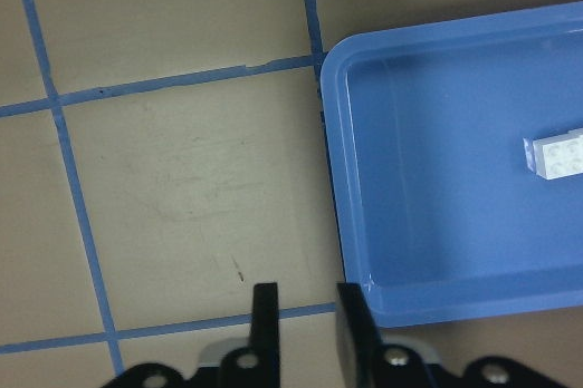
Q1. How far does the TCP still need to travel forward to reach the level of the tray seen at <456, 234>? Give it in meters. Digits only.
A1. 0.315

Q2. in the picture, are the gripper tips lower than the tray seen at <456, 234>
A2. yes

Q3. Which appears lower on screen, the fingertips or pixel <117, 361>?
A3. pixel <117, 361>

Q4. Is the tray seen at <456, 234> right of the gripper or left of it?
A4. right

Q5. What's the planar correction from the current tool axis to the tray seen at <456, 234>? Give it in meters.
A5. right: 0.161, down: 0.076

